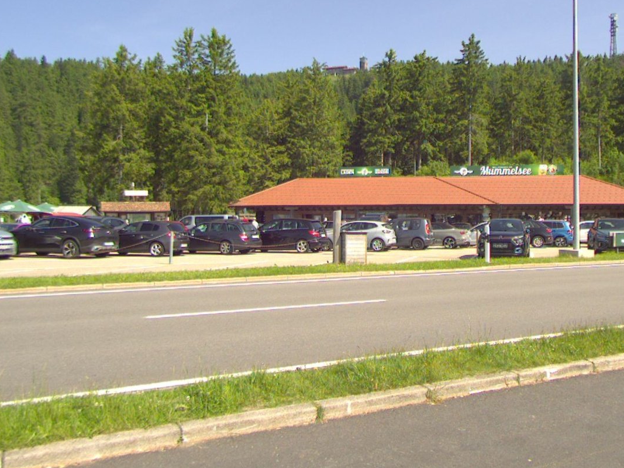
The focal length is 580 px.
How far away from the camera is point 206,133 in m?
58.5

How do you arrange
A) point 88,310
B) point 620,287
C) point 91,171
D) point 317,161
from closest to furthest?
point 88,310 < point 620,287 < point 91,171 < point 317,161

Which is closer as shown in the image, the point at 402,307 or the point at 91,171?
the point at 402,307

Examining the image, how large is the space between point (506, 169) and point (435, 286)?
164ft

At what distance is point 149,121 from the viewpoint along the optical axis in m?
60.6

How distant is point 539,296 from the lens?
33.2 ft

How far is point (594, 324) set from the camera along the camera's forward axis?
661 centimetres

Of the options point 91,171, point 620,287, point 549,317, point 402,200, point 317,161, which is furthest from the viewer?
point 317,161

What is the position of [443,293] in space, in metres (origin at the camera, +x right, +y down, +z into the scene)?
(2.35, 1.02, 10.26)

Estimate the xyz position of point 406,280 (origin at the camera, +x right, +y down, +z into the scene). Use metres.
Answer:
(2.00, 0.94, 12.18)

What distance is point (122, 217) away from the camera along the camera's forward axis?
5379cm

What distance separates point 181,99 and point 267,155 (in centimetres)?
2179

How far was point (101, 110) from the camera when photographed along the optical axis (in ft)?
200

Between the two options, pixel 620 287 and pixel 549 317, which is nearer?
pixel 549 317

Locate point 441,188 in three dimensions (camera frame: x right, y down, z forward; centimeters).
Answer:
(1238, -417, 5452)

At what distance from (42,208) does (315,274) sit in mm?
35946

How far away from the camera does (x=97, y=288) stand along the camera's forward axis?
437 inches

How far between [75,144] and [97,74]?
751 centimetres

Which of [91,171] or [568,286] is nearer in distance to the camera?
[568,286]

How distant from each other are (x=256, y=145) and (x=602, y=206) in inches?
1707

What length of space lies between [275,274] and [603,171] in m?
61.2

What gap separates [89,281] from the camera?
11.6 metres

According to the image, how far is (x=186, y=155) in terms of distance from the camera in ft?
189
